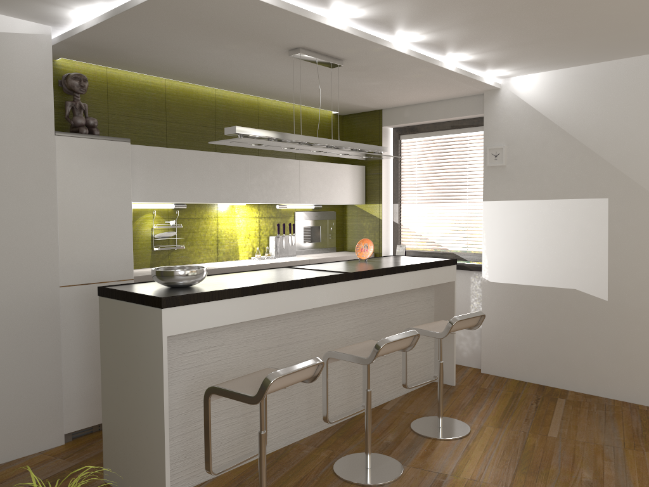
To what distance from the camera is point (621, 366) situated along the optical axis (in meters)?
4.57

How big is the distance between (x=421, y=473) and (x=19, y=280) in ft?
8.98

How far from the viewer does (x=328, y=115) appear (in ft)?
20.8

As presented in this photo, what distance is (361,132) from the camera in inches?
251

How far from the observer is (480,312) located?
3.89 metres

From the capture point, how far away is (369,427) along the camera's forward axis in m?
3.36

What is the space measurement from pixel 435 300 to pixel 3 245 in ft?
11.2

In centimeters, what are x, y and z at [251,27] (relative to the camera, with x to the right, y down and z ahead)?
(-44, -131, 340)

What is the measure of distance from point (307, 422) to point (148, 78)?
3029 millimetres

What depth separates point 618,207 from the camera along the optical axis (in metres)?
4.53

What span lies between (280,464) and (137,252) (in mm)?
2162

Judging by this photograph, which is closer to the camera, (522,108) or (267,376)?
(267,376)

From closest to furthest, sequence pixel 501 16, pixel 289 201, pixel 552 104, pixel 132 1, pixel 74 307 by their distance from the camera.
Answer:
1. pixel 132 1
2. pixel 501 16
3. pixel 74 307
4. pixel 552 104
5. pixel 289 201

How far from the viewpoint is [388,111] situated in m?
6.12

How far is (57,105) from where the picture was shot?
413cm

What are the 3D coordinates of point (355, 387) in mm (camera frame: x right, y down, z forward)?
(233, 1094, 4266)

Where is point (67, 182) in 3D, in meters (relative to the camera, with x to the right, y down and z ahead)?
(-1.71, -0.41, 3.74)

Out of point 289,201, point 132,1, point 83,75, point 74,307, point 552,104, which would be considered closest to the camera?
point 132,1

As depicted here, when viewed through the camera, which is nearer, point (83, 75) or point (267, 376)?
point (267, 376)

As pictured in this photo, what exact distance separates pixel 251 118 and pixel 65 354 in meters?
2.82

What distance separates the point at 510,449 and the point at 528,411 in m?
0.79

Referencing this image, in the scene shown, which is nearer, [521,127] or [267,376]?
[267,376]

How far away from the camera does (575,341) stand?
15.7 ft
